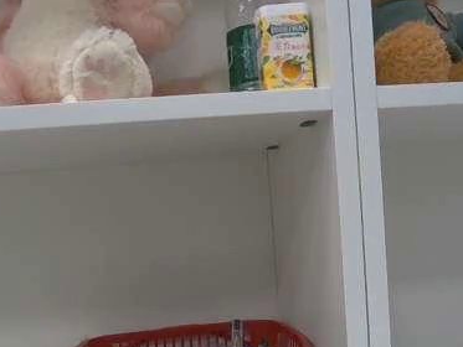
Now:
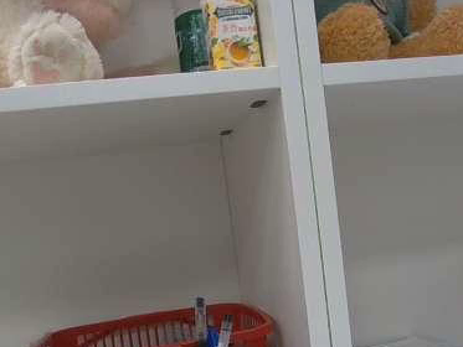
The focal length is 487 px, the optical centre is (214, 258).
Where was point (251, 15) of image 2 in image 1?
[305, 33]
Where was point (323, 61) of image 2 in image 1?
[378, 82]
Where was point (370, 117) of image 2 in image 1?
[424, 136]
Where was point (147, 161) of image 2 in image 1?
[191, 173]
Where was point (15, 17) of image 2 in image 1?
[69, 30]
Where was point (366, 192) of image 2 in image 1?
[416, 213]
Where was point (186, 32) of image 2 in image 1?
[238, 47]
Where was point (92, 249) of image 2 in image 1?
[132, 258]
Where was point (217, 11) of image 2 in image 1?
[271, 28]
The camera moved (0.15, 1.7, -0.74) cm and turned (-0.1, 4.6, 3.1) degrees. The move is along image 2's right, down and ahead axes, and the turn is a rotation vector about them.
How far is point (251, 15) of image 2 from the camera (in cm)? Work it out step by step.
In image 1: (305, 33)
Lens distortion: small
With the camera's turn undone = (305, 33) rotated by (0.1, -4.6, -3.1) degrees = (253, 31)
Shift in y = 31 - 15 = 16 px
Pixels from centre = 31 - 258 = -227 px
Depth = (focal length * move down - pixels from centre * move ahead) / shift = (487 * 1.7 - (-227) * (-0.74)) / 16 = (827.9 - 167.98) / 16 = 659.92 / 16 = 41.2 cm
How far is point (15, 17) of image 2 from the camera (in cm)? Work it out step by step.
In image 1: (69, 30)
Lens distortion: small
With the camera's turn undone = (69, 30) rotated by (0.1, -4.6, -3.1) degrees = (12, 32)
Shift in y = 32 - 17 = 15 px
Pixels from centre = 32 - 258 = -226 px
Depth = (focal length * move down - pixels from centre * move ahead) / shift = (487 * 1.7 - (-226) * (-0.74)) / 15 = (827.9 - 167.24) / 15 = 660.66 / 15 = 44.0 cm
